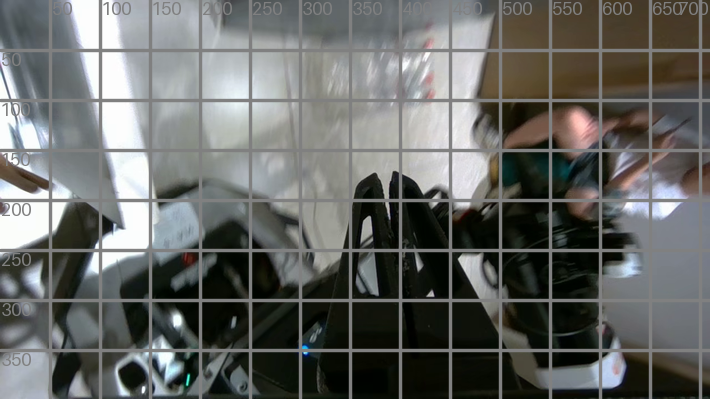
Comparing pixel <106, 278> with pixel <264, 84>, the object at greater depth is pixel <264, 84>.
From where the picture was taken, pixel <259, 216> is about eighty-four centimetres away.
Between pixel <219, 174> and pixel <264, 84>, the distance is thirty-one centimetres.
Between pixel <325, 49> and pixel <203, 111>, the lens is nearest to pixel <203, 111>.
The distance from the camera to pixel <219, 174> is one hundred five centimetres.
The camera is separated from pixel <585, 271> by forty-nine centimetres.
